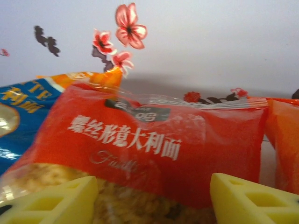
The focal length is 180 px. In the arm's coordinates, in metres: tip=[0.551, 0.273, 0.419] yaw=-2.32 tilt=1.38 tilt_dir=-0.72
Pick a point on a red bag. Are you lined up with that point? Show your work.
Red bag: at (154, 140)
Spot straight below the gripper: (156, 192)
Offset right in the image ≈ 0.002 m
Offset up in the image ≈ 0.026 m
Image right, in the arm's axes = (cos(yaw), sin(yaw)) = (cos(-2.32), sin(-2.32)) = (-0.681, -0.732)
Image up, in the arm's axes = (-sin(yaw), cos(yaw)) = (0.732, -0.681)
Move = offset right * image right + offset up * image up = 0.002 * (-0.681, -0.732) + 0.026 * (0.732, -0.681) = (0.018, -0.019) m
Target = tip + move = (0.551, 0.273) + (0.018, -0.019) = (0.569, 0.254) m
Length of the move = sqrt(0.018^2 + (-0.019)^2) = 0.026 m
Lined up (within 0.02 m)? 0.026 >= 0.02, so no
